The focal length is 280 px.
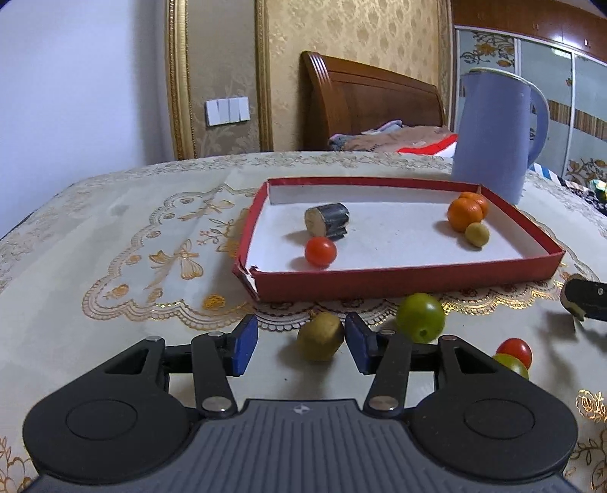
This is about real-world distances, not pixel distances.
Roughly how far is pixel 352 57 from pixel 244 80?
0.800 m

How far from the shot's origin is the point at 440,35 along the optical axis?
1.998 metres

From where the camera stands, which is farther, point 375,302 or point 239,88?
point 239,88

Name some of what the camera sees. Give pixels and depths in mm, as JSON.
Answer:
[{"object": "small yellow fruit", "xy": [477, 234], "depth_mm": 265}, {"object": "red tomato", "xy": [516, 350], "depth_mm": 136}, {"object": "tabletop", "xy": [113, 303], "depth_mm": 208}, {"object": "yellow-green fruit", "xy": [321, 335], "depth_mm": 147}]

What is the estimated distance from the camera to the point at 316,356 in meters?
0.156

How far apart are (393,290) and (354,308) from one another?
0.110ft

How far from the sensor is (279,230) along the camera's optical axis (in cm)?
30.9

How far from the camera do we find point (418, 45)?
5.851 ft

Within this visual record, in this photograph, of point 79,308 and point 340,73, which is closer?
point 79,308

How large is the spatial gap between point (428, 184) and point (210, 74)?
82.5cm

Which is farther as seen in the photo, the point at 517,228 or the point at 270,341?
the point at 517,228

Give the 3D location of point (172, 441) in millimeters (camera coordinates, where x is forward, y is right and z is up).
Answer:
(44, -26, -39)

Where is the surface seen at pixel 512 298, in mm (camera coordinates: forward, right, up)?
(204, 193, -42)

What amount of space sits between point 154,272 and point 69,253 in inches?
6.33

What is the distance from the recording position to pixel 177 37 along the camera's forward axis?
637 millimetres

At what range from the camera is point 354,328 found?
12.4 centimetres

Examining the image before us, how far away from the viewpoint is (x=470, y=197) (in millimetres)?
316

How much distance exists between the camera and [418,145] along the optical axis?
124.1cm
